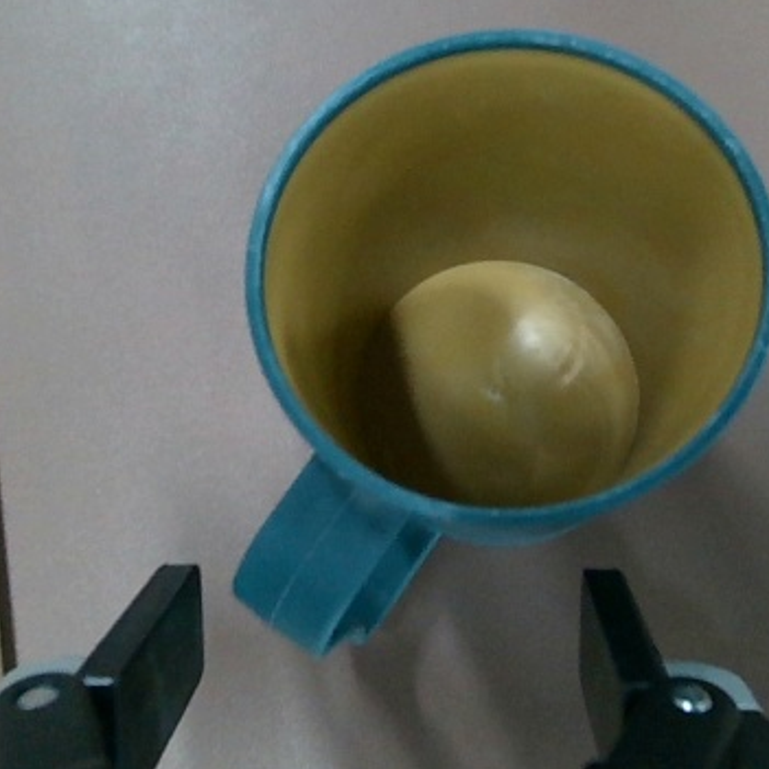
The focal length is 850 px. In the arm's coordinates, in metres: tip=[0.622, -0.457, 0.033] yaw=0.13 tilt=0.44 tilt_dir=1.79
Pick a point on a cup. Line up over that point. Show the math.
Cup: at (548, 150)
Where the gripper would land: (392, 599)
Gap right in the picture ≈ 0.034 m
Gap up in the picture ≈ 0.085 m
Picture right, in the arm's axes = (cos(yaw), sin(yaw)) = (cos(0.13), sin(0.13)) = (0.992, 0.130)
Picture up, in the arm's axes = (-sin(yaw), cos(yaw)) = (-0.130, 0.992)
Move = gap right × picture right + gap up × picture up = 0.034 × (0.992, 0.130) + 0.085 × (-0.130, 0.992) = (0.023, 0.089) m
Goal = tip + move = (0.622, -0.457) + (0.023, 0.089) = (0.645, -0.368) m
Distance to move = √(0.023² + 0.089²) = 0.092 m
Lined up already (within 0.02 m)? 0.092 ≥ 0.02, so no
